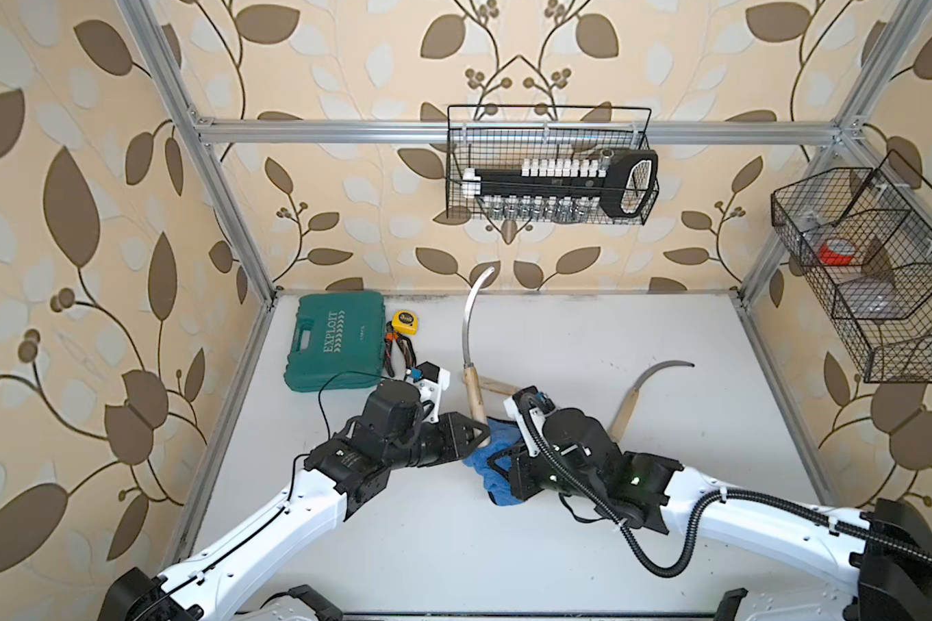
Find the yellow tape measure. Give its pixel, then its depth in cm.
(405, 321), 114.6 cm
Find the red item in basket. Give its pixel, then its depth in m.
(826, 256), 0.828 m
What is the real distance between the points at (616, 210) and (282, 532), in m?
0.730
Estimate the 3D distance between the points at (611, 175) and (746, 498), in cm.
54.7
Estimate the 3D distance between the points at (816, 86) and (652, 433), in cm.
67.9
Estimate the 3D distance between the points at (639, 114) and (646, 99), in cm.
3.4
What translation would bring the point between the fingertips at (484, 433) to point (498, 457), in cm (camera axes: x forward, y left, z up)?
-2.9, -2.0, -3.0
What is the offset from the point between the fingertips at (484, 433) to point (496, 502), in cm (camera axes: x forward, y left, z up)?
2.3, -1.9, -11.4
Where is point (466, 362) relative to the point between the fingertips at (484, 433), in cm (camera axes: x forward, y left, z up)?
3.3, 2.9, 11.0
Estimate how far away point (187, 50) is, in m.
0.850
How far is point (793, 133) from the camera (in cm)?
93.3
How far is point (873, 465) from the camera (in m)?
0.879
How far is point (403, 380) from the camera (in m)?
0.653
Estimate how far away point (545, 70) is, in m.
0.868
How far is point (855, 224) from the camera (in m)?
0.870
